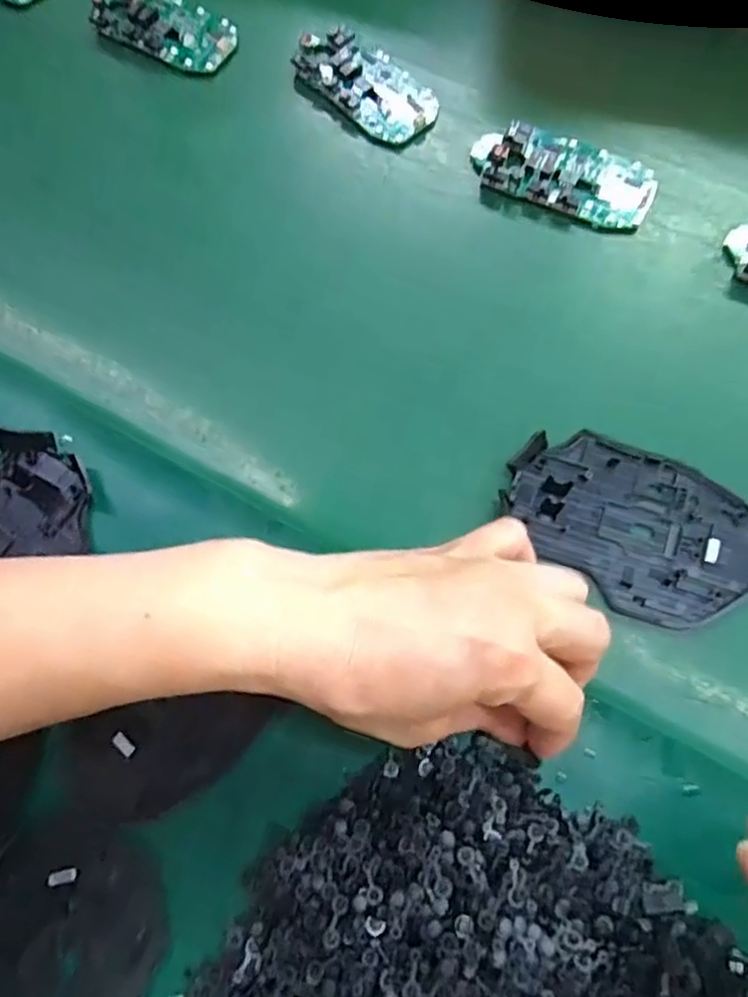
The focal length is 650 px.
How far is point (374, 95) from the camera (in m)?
0.37
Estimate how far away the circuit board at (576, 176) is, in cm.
34.9
